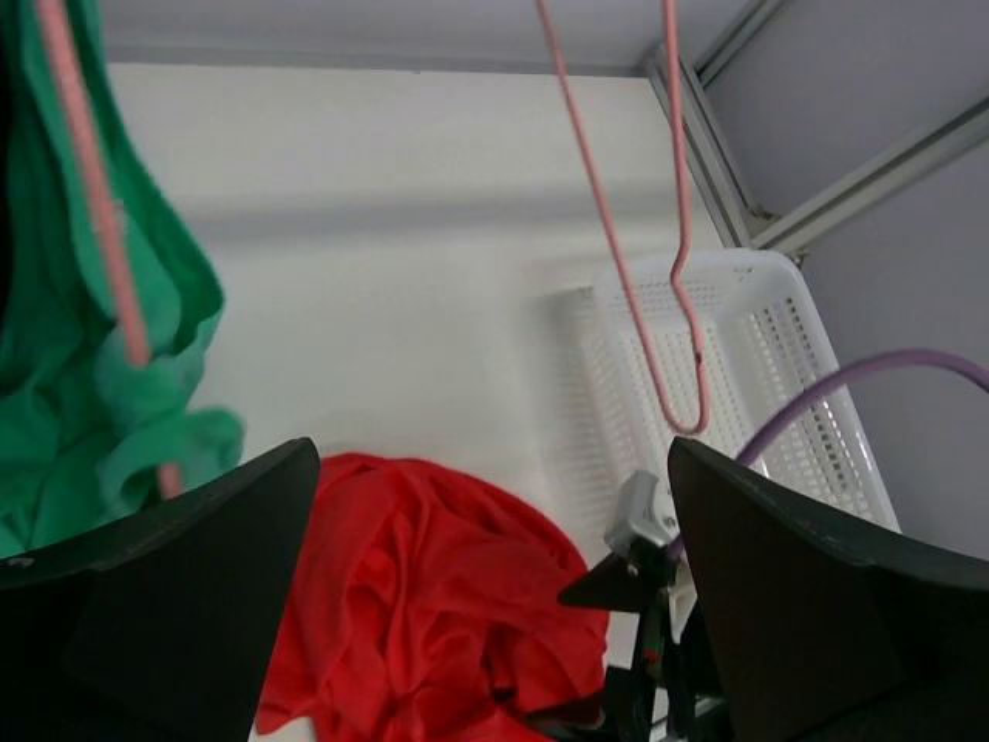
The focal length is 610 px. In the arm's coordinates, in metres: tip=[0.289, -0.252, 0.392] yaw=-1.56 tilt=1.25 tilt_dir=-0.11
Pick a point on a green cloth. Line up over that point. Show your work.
Green cloth: pixel (90, 424)
Going straight down, the gripper lands at: (347, 545)
Error right in the image: about -0.167 m
Error up in the image: about 0.070 m
Image right, in the arm's axes = (cos(yaw), sin(yaw)) = (cos(-1.56), sin(-1.56)) = (0.011, -1.000)
Image up, in the arm's axes = (-sin(yaw), cos(yaw)) = (1.000, 0.011)
Move = error right * image right + error up * image up = -0.167 * (0.011, -1.000) + 0.070 * (1.000, 0.011) = (0.068, 0.168) m
New position = tip + move = (0.289, -0.252) + (0.068, 0.168) = (0.357, -0.084) m
Distance to move = sqrt(0.068^2 + 0.168^2) = 0.181 m
Lined up to begin with (within 0.02 m)? 0.181 >= 0.02, so no
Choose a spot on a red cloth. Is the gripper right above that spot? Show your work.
Red cloth: pixel (427, 633)
Going straight down, the gripper lands at: (347, 545)
Error right in the image: about 0.063 m
Error up in the image: about -0.058 m
Image right, in the arm's axes = (cos(yaw), sin(yaw)) = (cos(-1.56), sin(-1.56)) = (0.011, -1.000)
Image up, in the arm's axes = (-sin(yaw), cos(yaw)) = (1.000, 0.011)
Move = error right * image right + error up * image up = 0.063 * (0.011, -1.000) + (-0.058) * (1.000, 0.011) = (-0.057, -0.064) m
New position = tip + move = (0.289, -0.252) + (-0.057, -0.064) = (0.232, -0.316) m
Distance to move = sqrt((-0.057)^2 + (-0.064)^2) = 0.086 m
Lined up (within 0.02 m)? 0.086 >= 0.02, so no
